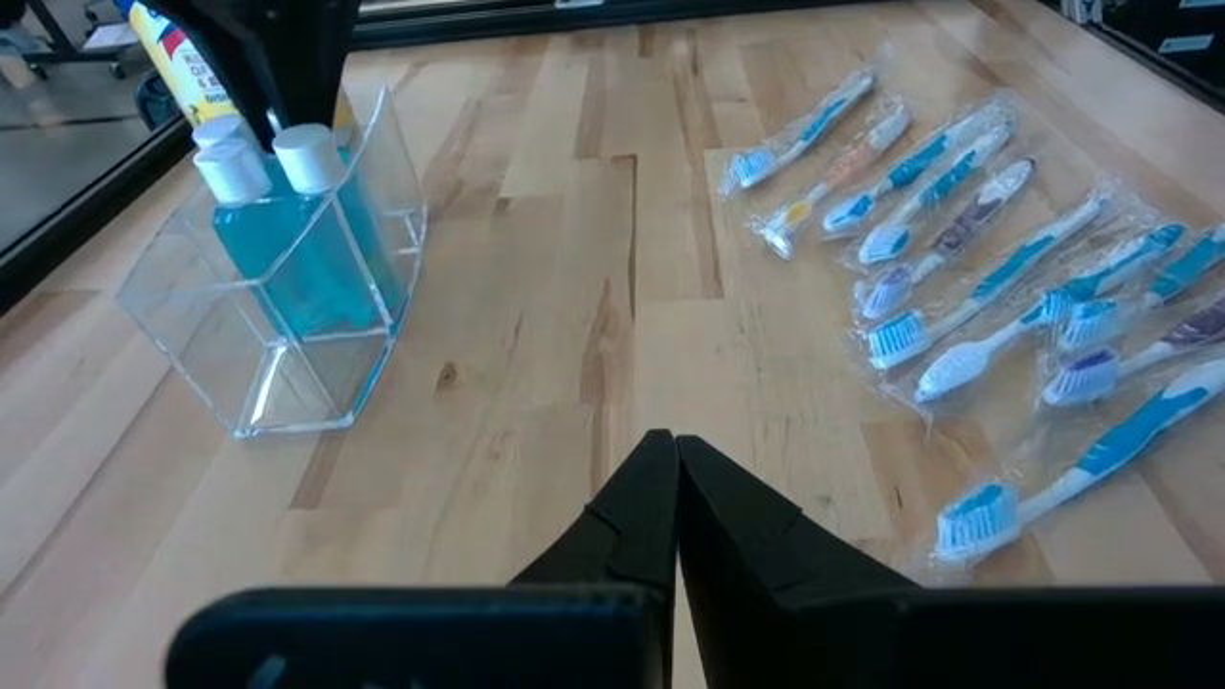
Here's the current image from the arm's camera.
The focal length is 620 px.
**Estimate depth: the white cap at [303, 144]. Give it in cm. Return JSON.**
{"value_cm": 24.8}

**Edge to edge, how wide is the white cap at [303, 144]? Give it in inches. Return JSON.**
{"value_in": 0.9}

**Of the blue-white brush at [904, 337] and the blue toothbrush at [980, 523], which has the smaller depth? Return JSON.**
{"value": "blue toothbrush"}

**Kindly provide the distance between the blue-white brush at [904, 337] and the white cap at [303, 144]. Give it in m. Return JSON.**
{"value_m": 0.256}

